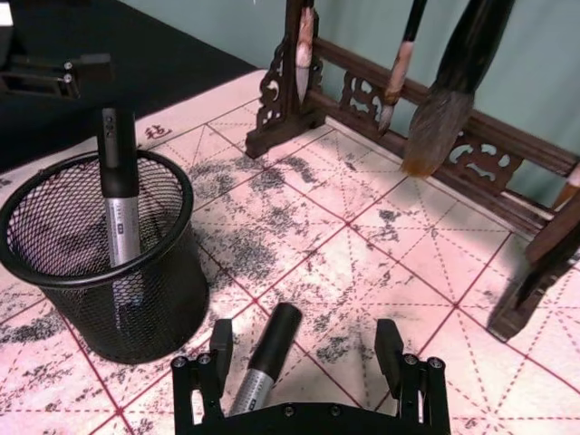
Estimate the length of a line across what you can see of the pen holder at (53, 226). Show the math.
True span ≈ 12.0 cm
Edges: (85, 154), (117, 360)
Apparent span = sqrt((117 - 85)^2 + (360 - 154)^2) = 208 px
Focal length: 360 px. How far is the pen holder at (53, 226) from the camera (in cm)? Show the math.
Distance = focal length * true span / apparent span = 360 * 12.0 / 208 = 20.8 cm
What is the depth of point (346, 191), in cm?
31.9
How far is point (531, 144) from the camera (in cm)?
20.5
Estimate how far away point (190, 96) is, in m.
0.41
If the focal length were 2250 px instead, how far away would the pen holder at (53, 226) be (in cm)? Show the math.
Distance = focal length * true span / apparent span = 2250 * 12.0 / 208 = 129.8 cm
